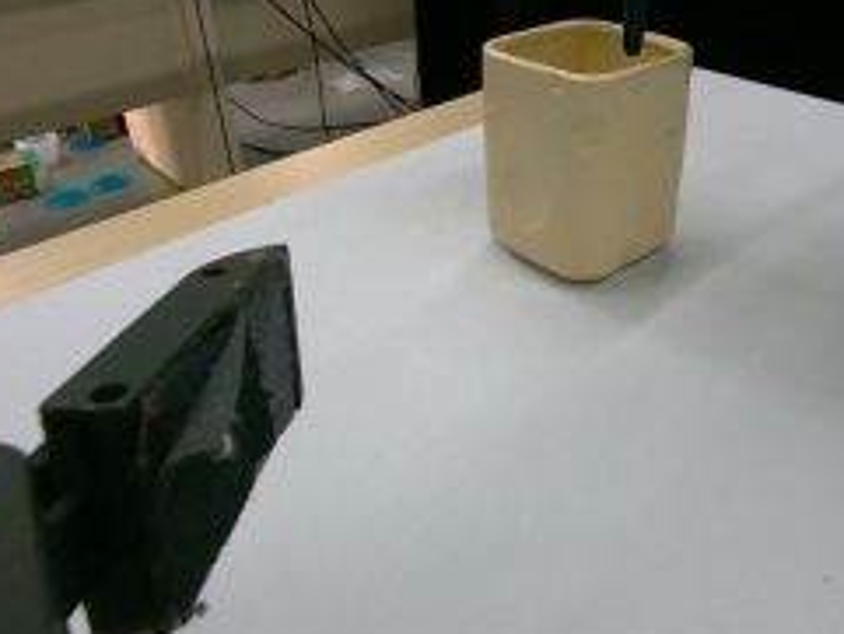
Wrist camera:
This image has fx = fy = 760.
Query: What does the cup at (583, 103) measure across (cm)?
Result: Approximately 9.6 centimetres.
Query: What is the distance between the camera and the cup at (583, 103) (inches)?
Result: Approximately 13.1 inches.
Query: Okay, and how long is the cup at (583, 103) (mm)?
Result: Approximately 138 millimetres.
